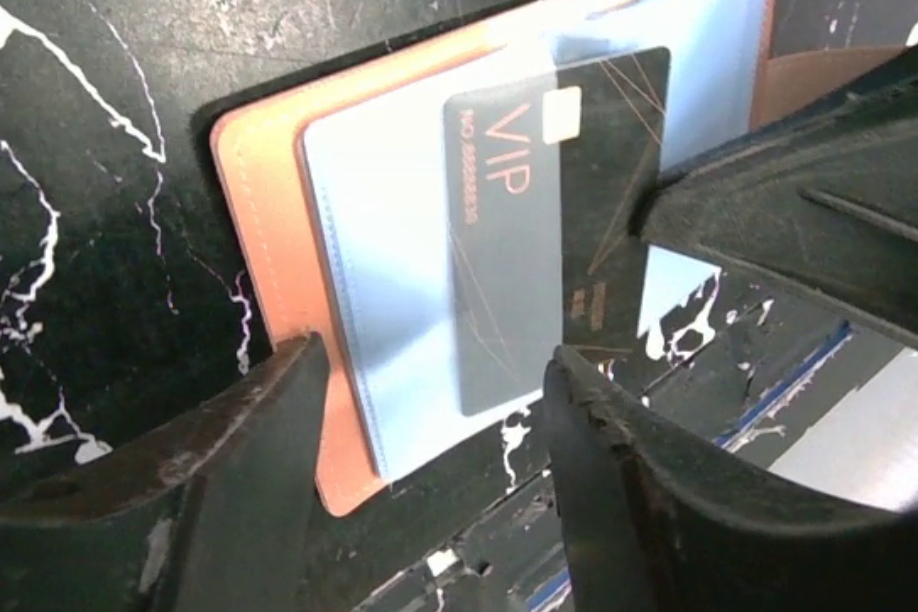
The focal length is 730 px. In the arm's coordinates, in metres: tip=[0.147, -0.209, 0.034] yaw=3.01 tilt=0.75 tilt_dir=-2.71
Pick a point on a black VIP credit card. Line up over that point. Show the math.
Black VIP credit card: at (550, 137)
Spot straight below the gripper: (397, 325)
Offset right in the picture ≈ 0.039 m
Offset up in the picture ≈ 0.035 m
Picture right, in the arm's axes = (cos(yaw), sin(yaw)) = (cos(3.01), sin(3.01)) = (-0.991, 0.131)
Picture up, in the arm's axes = (-sin(yaw), cos(yaw)) = (-0.131, -0.991)
Move = offset right * picture right + offset up * picture up = 0.039 * (-0.991, 0.131) + 0.035 * (-0.131, -0.991) = (-0.043, -0.030) m
New position = tip + move = (0.147, -0.209) + (-0.043, -0.030) = (0.104, -0.239) m
Distance to move = sqrt((-0.043)^2 + (-0.030)^2) = 0.052 m
Lined up to begin with (within 0.02 m)? 0.052 >= 0.02, so no
